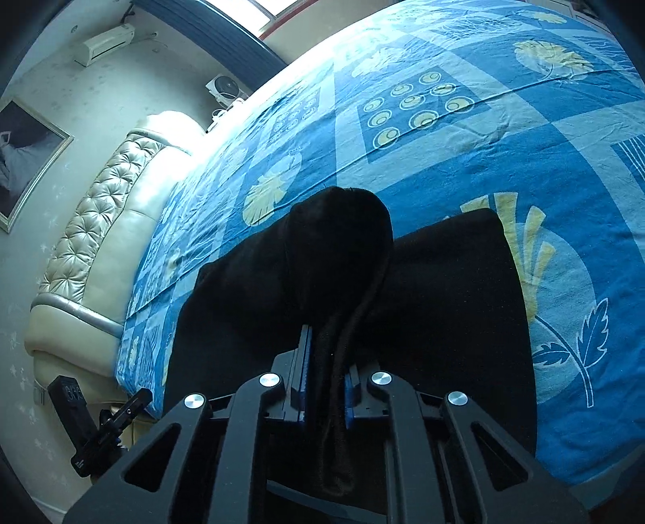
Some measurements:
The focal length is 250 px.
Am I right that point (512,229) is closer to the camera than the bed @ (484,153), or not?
yes
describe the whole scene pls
It's a bedroom seen from a gripper's camera, with a bed covered in a blue and pale yellow floral print and a cream tufted headboard. Dark fabric lies on the bed right at the gripper. A framed picture hangs on the patterned light wall, and there's a window with a blue curtain at the top.
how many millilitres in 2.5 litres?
2.5 litres is 2500 millilitres.
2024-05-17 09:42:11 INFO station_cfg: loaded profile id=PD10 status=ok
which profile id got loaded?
PD10
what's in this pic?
A black gripper is at a piece of black fabric lying on a bed with a blue patterned cover.
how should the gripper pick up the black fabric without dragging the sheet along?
Pinch only a raised fold of the black fabric and lift straight up slowly, keeping the tips off the sheet.
